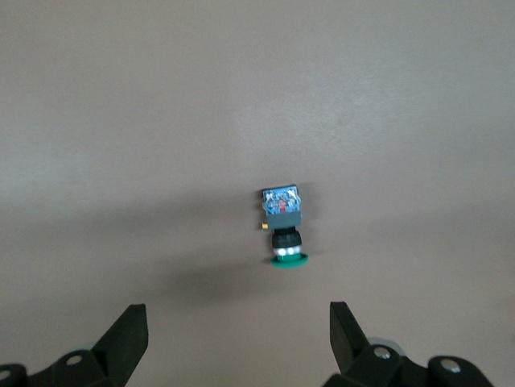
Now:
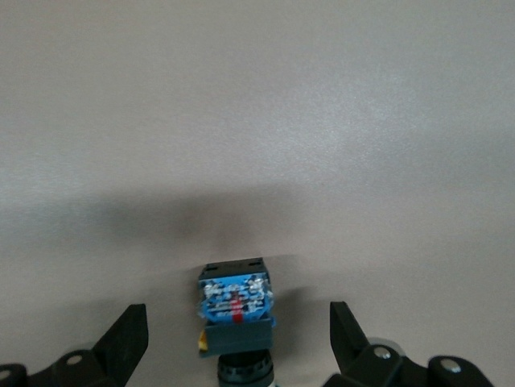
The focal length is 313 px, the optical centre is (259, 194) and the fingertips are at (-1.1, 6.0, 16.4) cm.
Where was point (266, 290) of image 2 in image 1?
[297, 196]
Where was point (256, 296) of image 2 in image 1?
[291, 199]
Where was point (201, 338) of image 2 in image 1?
[264, 222]
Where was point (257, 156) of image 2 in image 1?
[289, 128]
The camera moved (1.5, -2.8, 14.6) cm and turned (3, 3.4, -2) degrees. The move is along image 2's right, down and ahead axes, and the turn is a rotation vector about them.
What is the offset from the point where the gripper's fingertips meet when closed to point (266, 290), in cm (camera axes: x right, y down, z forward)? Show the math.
Same point in image 1: (297, 196)
Lens distortion: small
Without the rotation = (297, 196) rotated by (-3, -3.4, 2) degrees = (278, 213)
Shift in y = 213 − 290 = -77 px
Pixels from centre = 213 − 194 = 19 px
Depth = (focal length × move down − pixels from centre × move ahead) / shift = (313 × (-2.8) − 19 × 14.6) / (-77) = (-876.4 − 277.4) / (-77) = -1153.8 / (-77) = 15.0 cm
Right of the camera = (x − centre x) × depth / focal length = (266 − 259) × 15.0 / 313 = 0.3 cm
Down from the camera = (y − centre y) × depth / focal length = (290 − 194) × 15.0 / 313 = 4.6 cm
From the fingertips = (right, down, depth) − fingertips = (0.3, 4.6, 15.0) − (-1.1, 6.0, 16.4) = (1.4, -1.4, -1.4) cm
Would closing now pinch that exact spot? maybe
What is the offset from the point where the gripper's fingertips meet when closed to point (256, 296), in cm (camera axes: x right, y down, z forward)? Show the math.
Same point in image 1: (291, 199)
Lens distortion: small
Without the rotation = (291, 199) rotated by (-3, -3.4, 2) degrees = (272, 216)
Shift in y = 216 − 296 = -80 px
Pixels from centre = 216 − 194 = 22 px
Depth = (focal length × move down − pixels from centre × move ahead) / shift = (313 × (-2.8) − 22 × 14.6) / (-80) = (-876.4 − 321.2) / (-80) = -1197.6 / (-80) = 15.0 cm
Right of the camera = (x − centre x) × depth / focal length = (256 − 259) × 15.0 / 313 = -0.1 cm
Down from the camera = (y − centre y) × depth / focal length = (296 − 194) × 15.0 / 313 = 4.9 cm
From the fingertips = (right, down, depth) − fingertips = (-0.1, 4.9, 15.0) − (-1.1, 6.0, 16.4) = (1.0, -1.1, -1.4) cm
Would closing now pinch that exact spot? maybe
